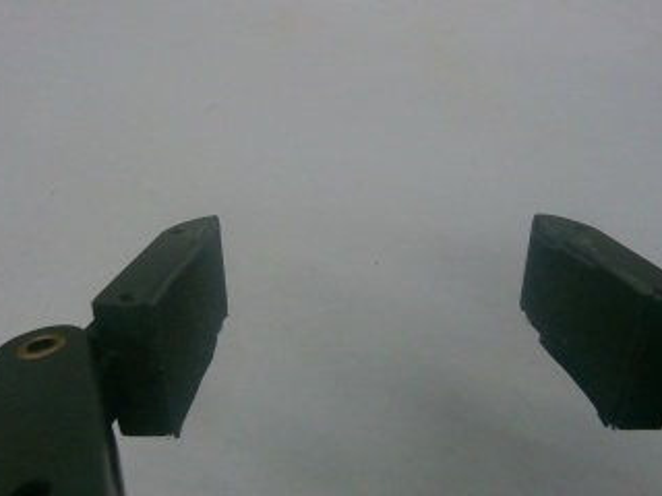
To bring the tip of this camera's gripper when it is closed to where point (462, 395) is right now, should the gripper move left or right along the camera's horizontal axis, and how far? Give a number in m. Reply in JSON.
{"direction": "right", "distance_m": 0.026}

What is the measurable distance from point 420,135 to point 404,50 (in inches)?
3.04

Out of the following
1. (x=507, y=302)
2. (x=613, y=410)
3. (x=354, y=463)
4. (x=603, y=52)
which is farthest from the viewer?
(x=603, y=52)

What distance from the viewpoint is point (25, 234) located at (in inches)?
7.13

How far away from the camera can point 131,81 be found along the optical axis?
0.25 metres

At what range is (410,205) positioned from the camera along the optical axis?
0.574 feet

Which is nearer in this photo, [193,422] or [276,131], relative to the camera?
[193,422]

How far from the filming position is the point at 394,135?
0.20m

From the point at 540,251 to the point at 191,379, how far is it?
0.07 m

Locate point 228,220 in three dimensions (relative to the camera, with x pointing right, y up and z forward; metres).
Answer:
(-0.040, 0.011, 0.177)

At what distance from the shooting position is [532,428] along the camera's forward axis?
12.0 cm

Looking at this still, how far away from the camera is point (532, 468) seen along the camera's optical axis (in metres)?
0.12

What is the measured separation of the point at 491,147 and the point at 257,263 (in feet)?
0.37

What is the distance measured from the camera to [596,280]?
77 mm

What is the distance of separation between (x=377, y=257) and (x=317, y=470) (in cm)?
7.2

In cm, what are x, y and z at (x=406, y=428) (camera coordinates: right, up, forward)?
(2.1, -5.0, 12.4)

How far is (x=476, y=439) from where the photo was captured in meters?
0.12

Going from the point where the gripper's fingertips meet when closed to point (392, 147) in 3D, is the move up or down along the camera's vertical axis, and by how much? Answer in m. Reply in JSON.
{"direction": "up", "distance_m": 0.051}

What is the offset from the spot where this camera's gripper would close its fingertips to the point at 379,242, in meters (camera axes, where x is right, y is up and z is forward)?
(0.006, 0.008, 0.052)

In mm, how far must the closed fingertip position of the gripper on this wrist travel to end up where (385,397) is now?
41

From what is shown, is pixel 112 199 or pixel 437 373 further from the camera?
pixel 112 199

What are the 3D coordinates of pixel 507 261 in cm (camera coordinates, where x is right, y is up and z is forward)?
(6.2, -0.5, 15.5)

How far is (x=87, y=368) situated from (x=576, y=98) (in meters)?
0.23

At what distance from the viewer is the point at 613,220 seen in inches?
6.41

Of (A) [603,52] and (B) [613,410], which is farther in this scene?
(A) [603,52]

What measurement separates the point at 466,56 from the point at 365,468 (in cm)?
21.4

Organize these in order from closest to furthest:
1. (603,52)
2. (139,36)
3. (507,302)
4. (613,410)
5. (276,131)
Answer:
(613,410) → (507,302) → (276,131) → (603,52) → (139,36)
